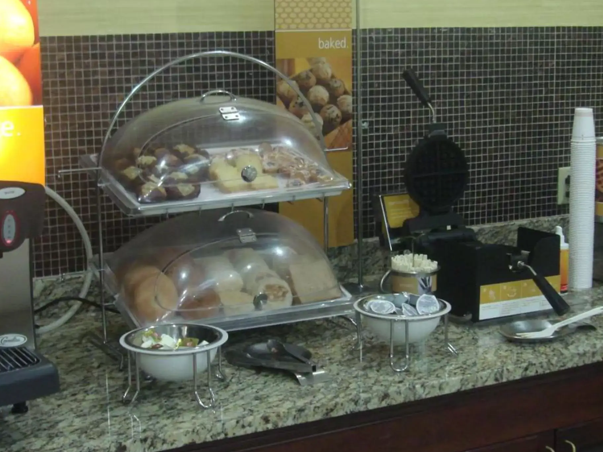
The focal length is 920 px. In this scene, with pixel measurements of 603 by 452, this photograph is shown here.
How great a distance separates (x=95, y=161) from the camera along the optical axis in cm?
201

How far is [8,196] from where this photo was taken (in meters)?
1.50

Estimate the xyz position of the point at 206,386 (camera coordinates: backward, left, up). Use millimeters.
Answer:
(-1721, 178, -300)

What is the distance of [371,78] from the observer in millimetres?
2414

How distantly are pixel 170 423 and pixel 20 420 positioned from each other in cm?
26

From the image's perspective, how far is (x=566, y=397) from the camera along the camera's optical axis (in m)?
1.97

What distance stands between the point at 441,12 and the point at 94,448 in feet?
5.13

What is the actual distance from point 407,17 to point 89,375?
1.29 metres

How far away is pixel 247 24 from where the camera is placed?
226 centimetres

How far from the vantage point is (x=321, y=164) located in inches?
76.8

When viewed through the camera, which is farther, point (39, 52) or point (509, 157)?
point (509, 157)

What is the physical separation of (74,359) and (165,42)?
784 mm

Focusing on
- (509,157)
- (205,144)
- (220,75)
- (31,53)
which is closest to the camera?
(31,53)

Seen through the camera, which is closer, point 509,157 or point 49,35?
point 49,35

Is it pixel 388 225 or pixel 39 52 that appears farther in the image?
pixel 388 225

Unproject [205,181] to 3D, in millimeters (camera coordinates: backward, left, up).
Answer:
(-1822, 190, 88)

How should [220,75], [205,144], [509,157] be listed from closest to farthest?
[205,144]
[220,75]
[509,157]

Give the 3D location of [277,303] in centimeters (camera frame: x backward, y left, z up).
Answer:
(-187, 5, -16)

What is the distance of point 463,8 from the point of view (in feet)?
8.30

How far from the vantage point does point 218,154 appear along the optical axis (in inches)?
73.8

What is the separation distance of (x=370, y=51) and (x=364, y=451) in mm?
1102

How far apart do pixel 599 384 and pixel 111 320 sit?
42.6 inches

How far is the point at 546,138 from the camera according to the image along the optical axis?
271 centimetres
